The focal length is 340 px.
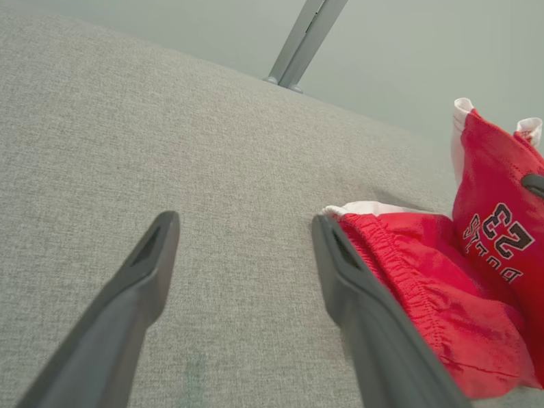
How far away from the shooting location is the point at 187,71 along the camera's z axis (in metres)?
0.33

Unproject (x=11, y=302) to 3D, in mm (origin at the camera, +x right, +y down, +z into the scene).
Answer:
(-113, 43, 131)

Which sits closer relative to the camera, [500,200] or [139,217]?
[139,217]

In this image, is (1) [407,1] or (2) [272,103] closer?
(2) [272,103]

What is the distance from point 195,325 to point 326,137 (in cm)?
25.0

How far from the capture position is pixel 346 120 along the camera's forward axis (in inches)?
16.89

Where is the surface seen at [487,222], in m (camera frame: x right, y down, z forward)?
(0.149, 0.013, 0.245)

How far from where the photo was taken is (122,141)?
21.6cm

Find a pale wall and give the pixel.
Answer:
[482, 26]

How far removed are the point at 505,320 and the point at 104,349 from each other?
24.9 centimetres

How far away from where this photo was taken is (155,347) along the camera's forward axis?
150mm

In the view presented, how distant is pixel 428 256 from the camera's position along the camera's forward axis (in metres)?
0.24

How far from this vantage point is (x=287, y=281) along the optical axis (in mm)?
208

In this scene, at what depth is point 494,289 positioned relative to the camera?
0.25 metres

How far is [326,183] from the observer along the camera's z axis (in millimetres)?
294

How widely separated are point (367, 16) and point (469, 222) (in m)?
0.54

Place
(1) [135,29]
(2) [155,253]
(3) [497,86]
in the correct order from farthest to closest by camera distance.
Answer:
(3) [497,86] > (1) [135,29] > (2) [155,253]

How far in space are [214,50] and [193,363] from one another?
1.990ft
